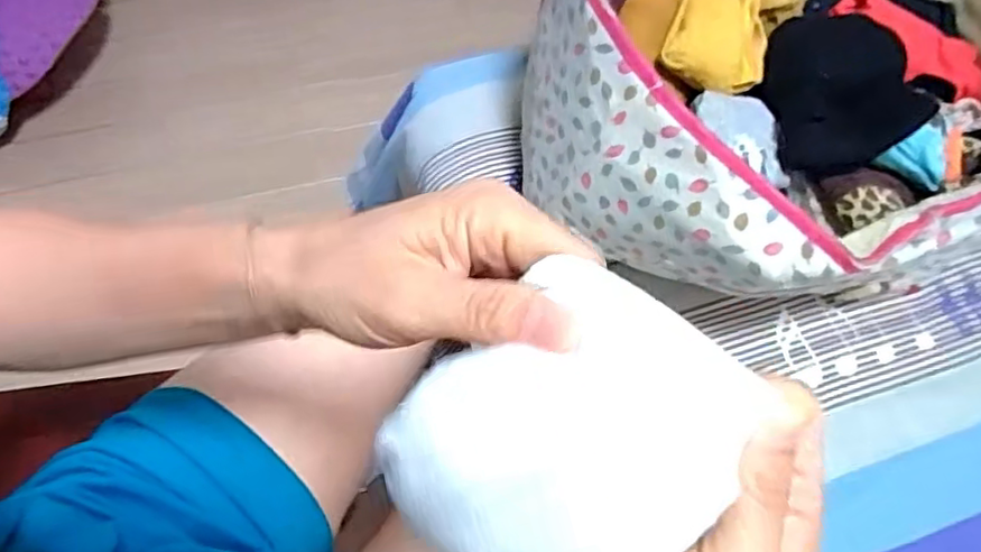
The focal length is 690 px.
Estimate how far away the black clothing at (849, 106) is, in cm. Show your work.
Edges: (761, 98), (936, 99)
True span ~ 13.6 cm
Span in the image = sqrt((936 - 761)**2 + (99 - 98)**2) = 175 px
Depth = focal length * true span / span in the image = 690 * 13.6 / 175 = 53.6 cm
